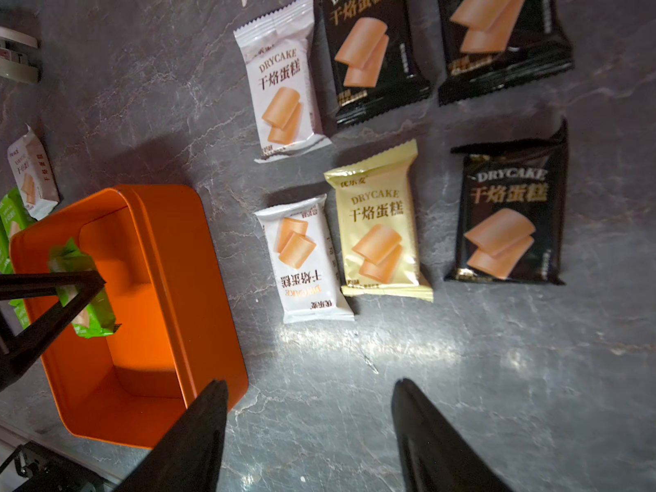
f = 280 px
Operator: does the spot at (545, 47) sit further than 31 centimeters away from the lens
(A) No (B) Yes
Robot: (A) No
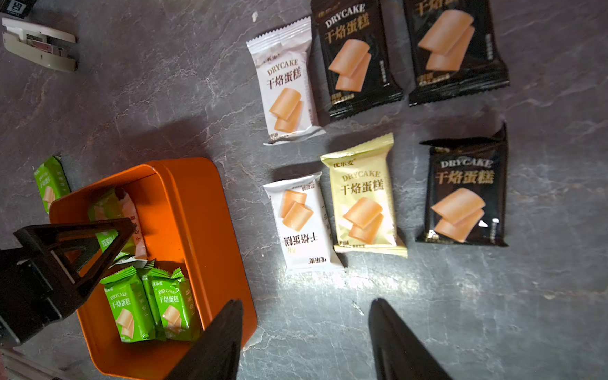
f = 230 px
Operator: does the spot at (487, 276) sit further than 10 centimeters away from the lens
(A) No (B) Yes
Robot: (B) Yes
